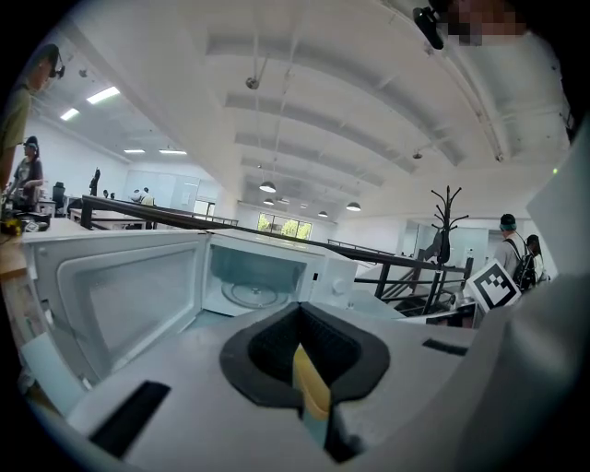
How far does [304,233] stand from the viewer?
6366 mm

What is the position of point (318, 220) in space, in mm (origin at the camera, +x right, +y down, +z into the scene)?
(1060, -636, 6541)

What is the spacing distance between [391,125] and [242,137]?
13.390 ft

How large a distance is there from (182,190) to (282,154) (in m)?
3.757

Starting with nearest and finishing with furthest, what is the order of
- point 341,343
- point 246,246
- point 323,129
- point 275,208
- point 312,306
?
point 341,343 < point 312,306 < point 246,246 < point 323,129 < point 275,208

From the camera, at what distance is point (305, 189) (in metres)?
6.081

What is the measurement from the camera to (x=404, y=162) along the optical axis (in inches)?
128.67

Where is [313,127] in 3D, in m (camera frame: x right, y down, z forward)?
(0.445, -2.685, 2.991)

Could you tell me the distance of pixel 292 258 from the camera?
38.1 cm

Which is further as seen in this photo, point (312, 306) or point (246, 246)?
point (246, 246)

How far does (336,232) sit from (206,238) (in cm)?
654.7

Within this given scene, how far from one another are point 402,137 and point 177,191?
6972 mm

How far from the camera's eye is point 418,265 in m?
1.172

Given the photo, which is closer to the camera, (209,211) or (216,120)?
(216,120)

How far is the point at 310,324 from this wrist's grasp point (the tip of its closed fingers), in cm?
2.4

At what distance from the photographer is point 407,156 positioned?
294.9 centimetres

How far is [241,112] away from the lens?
2.664m

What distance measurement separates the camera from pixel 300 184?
5900 millimetres

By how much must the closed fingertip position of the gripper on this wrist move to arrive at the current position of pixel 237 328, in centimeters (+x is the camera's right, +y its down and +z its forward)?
(-4.0, -0.2, -4.6)

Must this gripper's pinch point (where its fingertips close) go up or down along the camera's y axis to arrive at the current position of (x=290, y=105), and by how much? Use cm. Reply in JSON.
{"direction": "up", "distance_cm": 298.3}

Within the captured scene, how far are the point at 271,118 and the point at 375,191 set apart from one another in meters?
4.606

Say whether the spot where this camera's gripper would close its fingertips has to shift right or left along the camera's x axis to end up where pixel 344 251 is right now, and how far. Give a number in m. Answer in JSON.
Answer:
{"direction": "right", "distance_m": 0.337}

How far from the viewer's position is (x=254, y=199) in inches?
237.77

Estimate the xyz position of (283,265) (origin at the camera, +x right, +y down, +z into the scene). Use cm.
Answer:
(-5.8, 14.5, 62.0)

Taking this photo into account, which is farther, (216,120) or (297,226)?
(297,226)

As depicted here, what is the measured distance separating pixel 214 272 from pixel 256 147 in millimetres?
4626

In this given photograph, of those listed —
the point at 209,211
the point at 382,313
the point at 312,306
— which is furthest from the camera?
the point at 209,211
